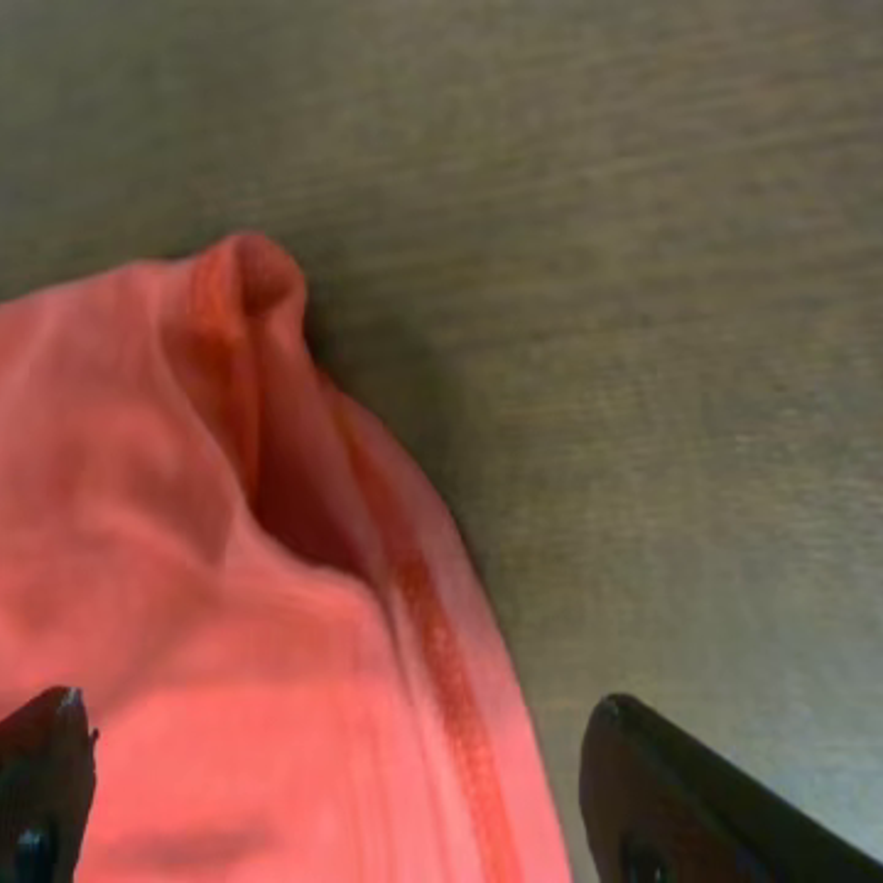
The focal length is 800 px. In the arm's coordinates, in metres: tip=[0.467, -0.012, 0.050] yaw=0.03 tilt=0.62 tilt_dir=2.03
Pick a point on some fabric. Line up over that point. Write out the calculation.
Fabric: at (62, 494)
Spot straight below the gripper: (420, 664)
Error right in the image ~ -0.077 m
Error up in the image ~ 0.031 m
Image right, in the arm's axes = (cos(yaw), sin(yaw)) = (cos(0.03), sin(0.03)) = (1.000, 0.030)
Image up, in the arm's axes = (-sin(yaw), cos(yaw)) = (-0.030, 1.000)
Move = error right * image right + error up * image up = -0.077 * (1.000, 0.030) + 0.031 * (-0.030, 1.000) = (-0.078, 0.029) m
New position = tip + move = (0.467, -0.012) + (-0.078, 0.029) = (0.389, 0.017) m
Distance to move = sqrt((-0.078)**2 + 0.029**2) = 0.083 m
Lined up before moving (within 0.02 m)? 0.083 >= 0.02, so no
